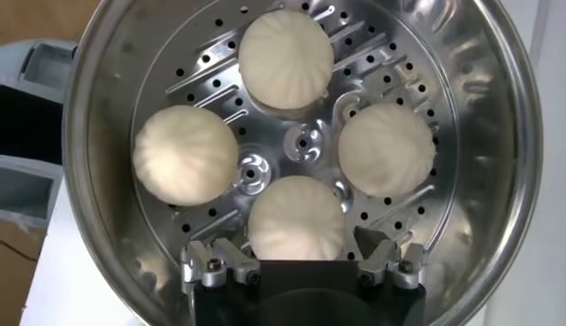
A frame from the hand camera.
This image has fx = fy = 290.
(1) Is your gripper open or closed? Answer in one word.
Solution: Open
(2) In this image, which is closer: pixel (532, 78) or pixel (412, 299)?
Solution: Pixel (412, 299).
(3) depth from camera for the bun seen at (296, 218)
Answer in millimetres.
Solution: 219 millimeters.
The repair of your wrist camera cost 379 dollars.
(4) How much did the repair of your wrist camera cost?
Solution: The repair cost 379 dollars.
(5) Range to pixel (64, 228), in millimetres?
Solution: 371 millimeters.
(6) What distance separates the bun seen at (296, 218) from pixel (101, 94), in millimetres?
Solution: 158 millimeters.
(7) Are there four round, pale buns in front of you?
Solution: Yes, there are four.
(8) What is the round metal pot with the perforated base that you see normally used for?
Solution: Steaming food
